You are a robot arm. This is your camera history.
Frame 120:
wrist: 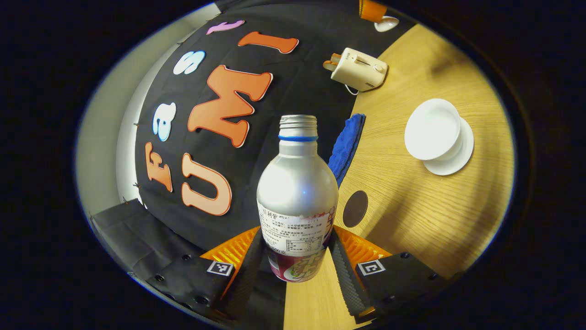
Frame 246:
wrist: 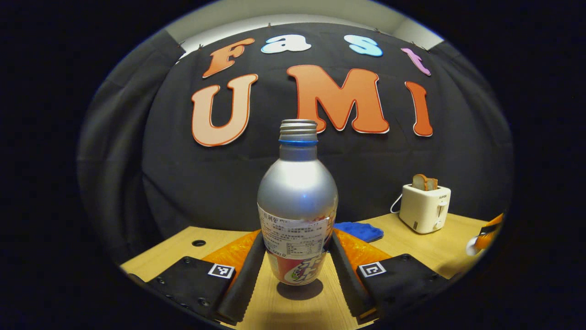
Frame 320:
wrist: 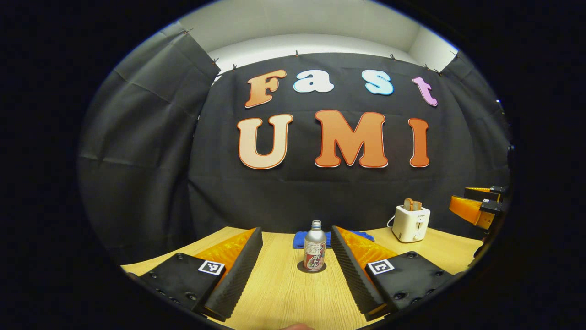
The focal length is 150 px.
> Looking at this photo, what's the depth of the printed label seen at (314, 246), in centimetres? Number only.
32.0
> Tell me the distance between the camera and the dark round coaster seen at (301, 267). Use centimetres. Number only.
35.1
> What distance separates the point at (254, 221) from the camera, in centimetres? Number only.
66.7
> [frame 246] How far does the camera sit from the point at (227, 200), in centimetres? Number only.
45.3
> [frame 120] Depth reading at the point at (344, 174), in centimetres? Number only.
43.4
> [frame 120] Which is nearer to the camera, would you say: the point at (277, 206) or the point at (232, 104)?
point at (277, 206)
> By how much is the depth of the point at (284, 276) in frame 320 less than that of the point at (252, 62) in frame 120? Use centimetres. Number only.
15.2
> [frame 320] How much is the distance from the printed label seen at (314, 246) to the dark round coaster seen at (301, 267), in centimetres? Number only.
12.3
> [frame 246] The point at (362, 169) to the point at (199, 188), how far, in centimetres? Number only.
57.7
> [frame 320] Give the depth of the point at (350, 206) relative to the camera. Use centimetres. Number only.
61.7
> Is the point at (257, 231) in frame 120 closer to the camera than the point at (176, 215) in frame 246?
yes
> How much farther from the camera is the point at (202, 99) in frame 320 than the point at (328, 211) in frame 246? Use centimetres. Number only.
68.1
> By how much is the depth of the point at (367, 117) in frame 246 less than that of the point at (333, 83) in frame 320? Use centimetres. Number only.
26.1
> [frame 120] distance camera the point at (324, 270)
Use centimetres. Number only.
28.2
